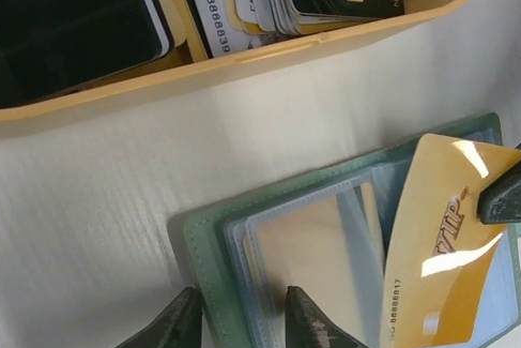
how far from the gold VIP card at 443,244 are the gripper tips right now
Roughly 3.3 in.
